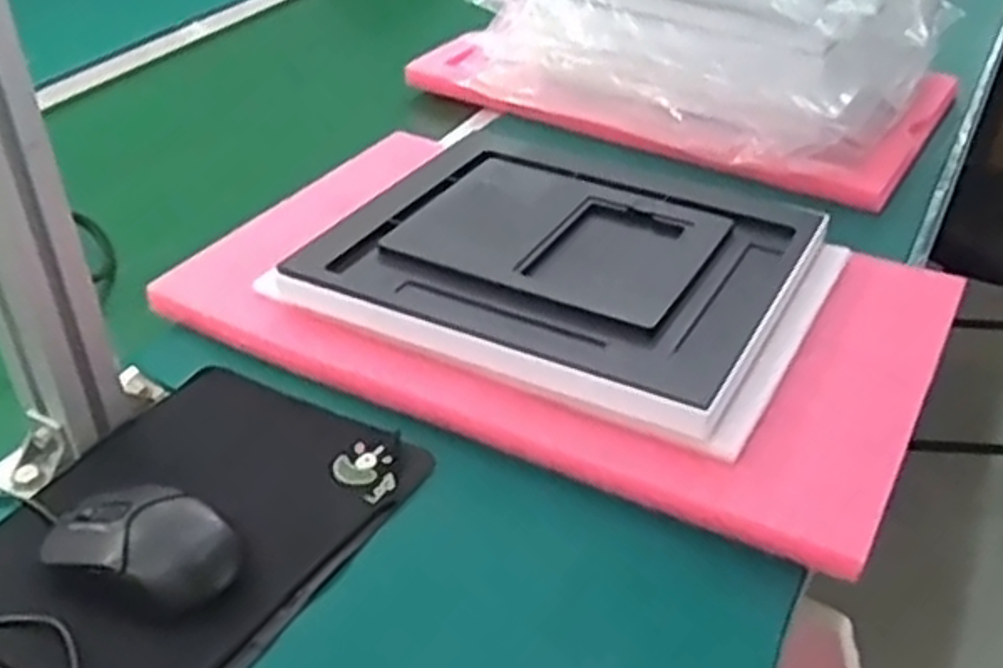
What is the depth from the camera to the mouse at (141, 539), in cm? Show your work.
Edge pixels: (59, 516), (235, 580)
Actual size across the line of sight: about 9.5 cm
Size in the image = sqrt((235 - 59)^2 + (580 - 516)^2) = 187 px
Focal length: about 1020 px
Depth = focal length * actual size / size in the image = 1020 * 9.5 / 187 = 51.8 cm
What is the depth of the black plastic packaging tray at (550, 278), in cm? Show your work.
Edge pixels: (329, 226), (782, 379)
Actual size across the line of sight: about 33.2 cm
Size in the image = sqrt((782 - 329)^2 + (379 - 226)^2) = 478 px
Depth = focal length * actual size / size in the image = 1020 * 33.2 / 478 = 70.8 cm
